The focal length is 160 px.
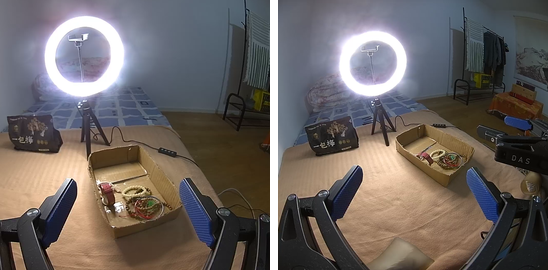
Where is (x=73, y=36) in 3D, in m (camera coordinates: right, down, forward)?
(-0.186, -0.305, 0.390)

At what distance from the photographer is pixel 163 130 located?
0.76 metres

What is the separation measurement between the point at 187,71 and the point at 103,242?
1885 mm

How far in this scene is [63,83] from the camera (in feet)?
1.51

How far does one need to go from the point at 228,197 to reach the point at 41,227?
38.31 inches

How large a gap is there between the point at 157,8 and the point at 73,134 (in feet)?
5.24

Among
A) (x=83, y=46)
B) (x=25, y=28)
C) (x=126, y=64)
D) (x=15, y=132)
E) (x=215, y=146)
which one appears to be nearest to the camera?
(x=83, y=46)

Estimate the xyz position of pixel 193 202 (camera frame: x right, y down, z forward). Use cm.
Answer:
(3.8, 4.3, 9.1)

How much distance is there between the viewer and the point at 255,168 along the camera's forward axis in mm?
979

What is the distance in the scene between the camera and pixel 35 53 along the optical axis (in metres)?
1.05

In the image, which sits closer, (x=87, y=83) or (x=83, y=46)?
(x=83, y=46)

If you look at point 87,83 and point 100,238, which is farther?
point 87,83

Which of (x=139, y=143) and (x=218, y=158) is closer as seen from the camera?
(x=139, y=143)

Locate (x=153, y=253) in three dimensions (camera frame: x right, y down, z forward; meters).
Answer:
(0.040, 0.242, 0.259)

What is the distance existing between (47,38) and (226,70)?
2186 mm

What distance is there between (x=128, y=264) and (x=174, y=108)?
1873 millimetres

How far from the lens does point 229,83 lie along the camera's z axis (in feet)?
6.04

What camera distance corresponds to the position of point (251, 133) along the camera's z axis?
5.054ft

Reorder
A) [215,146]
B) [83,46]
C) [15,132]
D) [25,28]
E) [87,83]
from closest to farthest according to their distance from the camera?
[83,46], [87,83], [15,132], [25,28], [215,146]

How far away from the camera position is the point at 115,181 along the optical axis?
0.43 metres

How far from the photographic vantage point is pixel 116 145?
61.8 cm

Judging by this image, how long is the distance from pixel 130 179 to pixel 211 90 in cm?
189.9

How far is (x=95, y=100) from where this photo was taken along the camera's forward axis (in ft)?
3.84
